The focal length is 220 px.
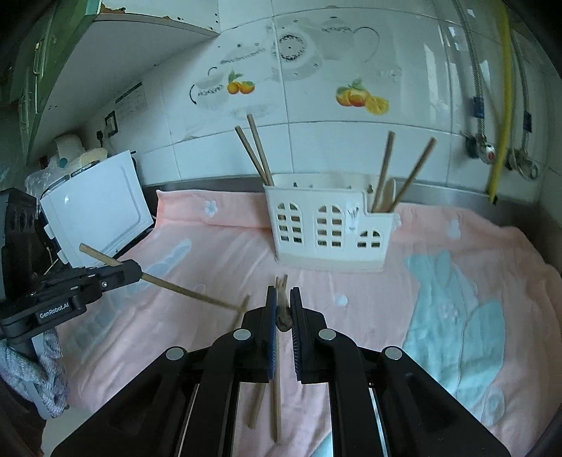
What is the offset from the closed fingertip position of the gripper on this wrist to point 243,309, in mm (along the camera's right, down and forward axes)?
(-54, 65, 172)

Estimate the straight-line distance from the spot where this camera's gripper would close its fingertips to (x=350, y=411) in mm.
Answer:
90

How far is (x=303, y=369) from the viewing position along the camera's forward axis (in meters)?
0.065

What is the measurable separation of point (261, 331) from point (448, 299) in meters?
0.319

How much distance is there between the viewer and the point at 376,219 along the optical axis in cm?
28.5

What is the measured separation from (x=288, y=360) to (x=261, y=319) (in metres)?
0.173

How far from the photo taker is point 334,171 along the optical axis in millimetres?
415

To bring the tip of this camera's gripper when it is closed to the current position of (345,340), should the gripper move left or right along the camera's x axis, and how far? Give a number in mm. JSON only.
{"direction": "right", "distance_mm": 24}

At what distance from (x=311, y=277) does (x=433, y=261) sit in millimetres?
236

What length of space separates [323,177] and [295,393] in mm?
307

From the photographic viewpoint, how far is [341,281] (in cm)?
32.7

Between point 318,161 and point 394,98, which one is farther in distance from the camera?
point 318,161

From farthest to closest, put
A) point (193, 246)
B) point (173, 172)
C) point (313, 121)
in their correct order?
point (173, 172)
point (193, 246)
point (313, 121)

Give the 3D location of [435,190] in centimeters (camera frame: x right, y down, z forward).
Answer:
(29.9, -9.4, 33.2)

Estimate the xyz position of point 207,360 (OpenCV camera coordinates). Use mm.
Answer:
(-25, 41, 62)

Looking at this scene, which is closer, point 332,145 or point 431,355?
point 431,355

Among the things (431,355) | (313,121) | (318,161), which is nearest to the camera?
(431,355)

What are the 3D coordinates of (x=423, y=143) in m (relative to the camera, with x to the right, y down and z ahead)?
(0.274, -0.182, 0.316)

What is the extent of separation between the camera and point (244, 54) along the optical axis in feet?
1.051

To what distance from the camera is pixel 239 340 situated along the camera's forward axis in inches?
2.92

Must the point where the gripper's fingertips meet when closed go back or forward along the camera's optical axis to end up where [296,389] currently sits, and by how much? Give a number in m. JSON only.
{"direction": "forward", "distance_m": 0.064}

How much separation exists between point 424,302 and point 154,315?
1.390ft

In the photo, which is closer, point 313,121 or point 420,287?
point 420,287

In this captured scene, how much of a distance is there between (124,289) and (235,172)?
367mm

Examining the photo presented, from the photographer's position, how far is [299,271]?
359mm

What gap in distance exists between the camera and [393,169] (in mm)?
369

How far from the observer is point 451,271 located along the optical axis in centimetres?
29.4
